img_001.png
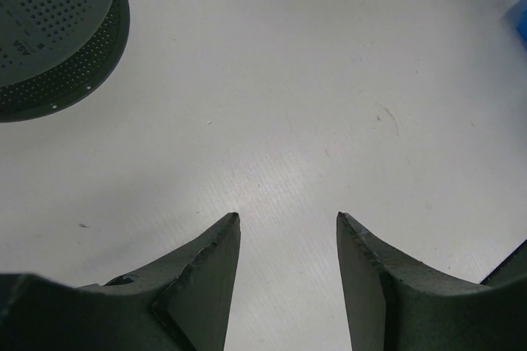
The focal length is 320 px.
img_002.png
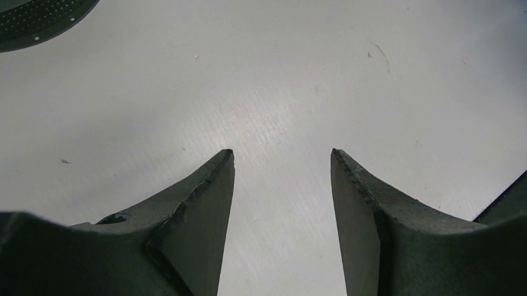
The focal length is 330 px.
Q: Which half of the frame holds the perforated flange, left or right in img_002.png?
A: left
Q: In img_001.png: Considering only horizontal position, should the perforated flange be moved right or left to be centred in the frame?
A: right
